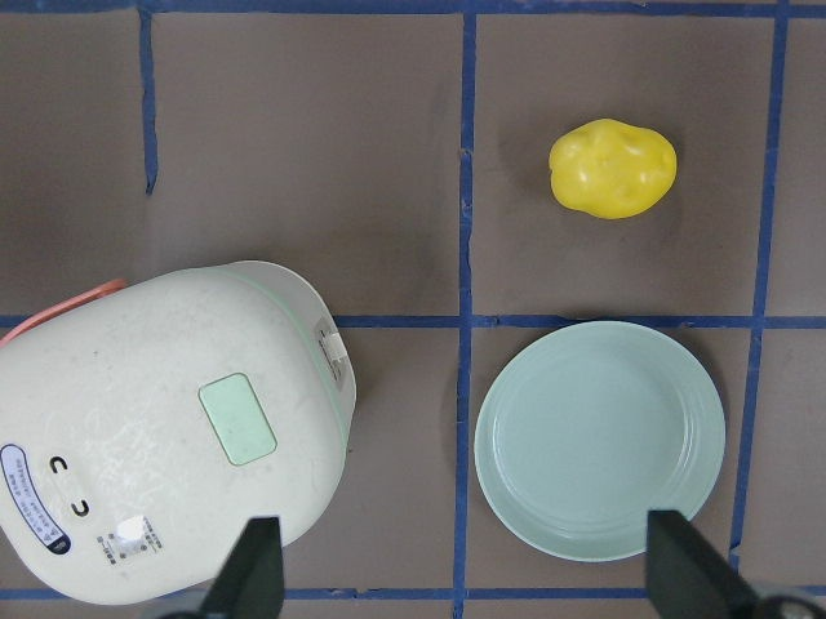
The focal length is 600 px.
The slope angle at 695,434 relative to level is 22 degrees.
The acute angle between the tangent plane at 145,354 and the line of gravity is 85 degrees.
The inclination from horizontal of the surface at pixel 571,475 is 2 degrees.
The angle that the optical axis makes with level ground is 81 degrees.
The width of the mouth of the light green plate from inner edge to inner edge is 0.19 m.
